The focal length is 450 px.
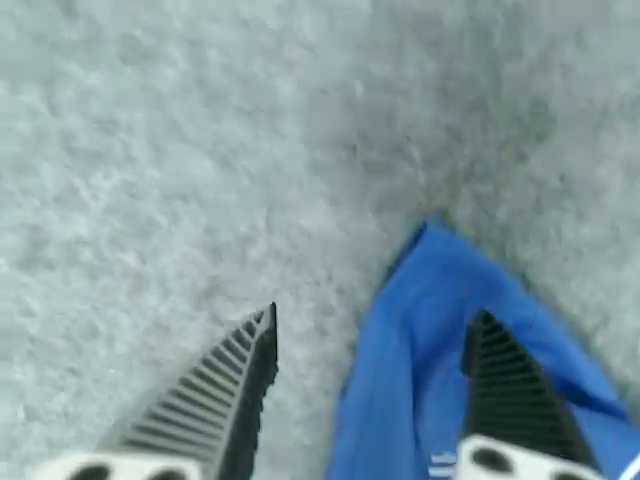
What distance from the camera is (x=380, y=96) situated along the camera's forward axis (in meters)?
0.150

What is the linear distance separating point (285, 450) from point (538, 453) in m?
0.157

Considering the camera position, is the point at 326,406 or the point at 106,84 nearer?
the point at 106,84

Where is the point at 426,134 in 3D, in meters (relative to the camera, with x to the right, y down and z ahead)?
(0.040, -0.035, 0.157)

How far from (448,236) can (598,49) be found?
7.7cm

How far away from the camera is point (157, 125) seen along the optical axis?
0.493ft

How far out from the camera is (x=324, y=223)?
167 millimetres

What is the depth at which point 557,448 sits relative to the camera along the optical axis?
0.077m

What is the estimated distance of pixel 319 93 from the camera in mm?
146

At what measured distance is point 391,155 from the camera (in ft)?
0.519

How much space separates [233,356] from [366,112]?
9.1 cm

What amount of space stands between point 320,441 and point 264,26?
174mm

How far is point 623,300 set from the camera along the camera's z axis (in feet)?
0.605

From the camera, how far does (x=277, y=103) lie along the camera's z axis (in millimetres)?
148

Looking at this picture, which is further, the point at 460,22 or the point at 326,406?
the point at 326,406

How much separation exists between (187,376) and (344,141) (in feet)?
0.305

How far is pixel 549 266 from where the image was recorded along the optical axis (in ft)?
0.588

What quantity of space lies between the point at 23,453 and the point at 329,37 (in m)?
0.215

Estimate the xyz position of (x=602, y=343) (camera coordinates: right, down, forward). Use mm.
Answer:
(125, 45, 194)

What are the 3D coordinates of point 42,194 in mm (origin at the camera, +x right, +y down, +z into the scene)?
(-94, -15, 161)
